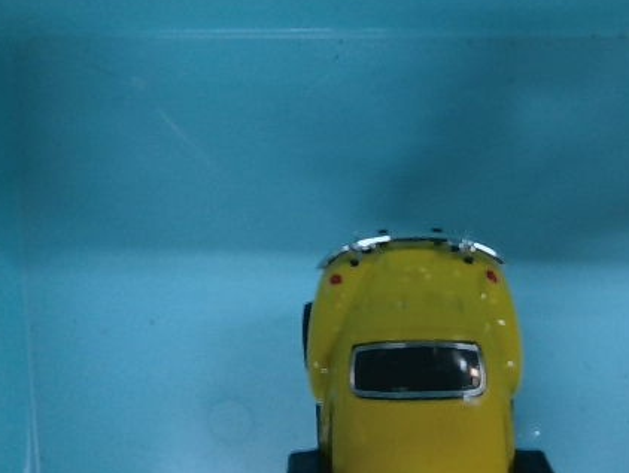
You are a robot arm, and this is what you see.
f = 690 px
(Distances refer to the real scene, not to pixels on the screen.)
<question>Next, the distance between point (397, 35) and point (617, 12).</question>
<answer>Approx. 56 mm</answer>
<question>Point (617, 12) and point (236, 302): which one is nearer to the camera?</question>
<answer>Point (617, 12)</answer>
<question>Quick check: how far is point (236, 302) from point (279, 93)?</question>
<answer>Approx. 62 mm</answer>
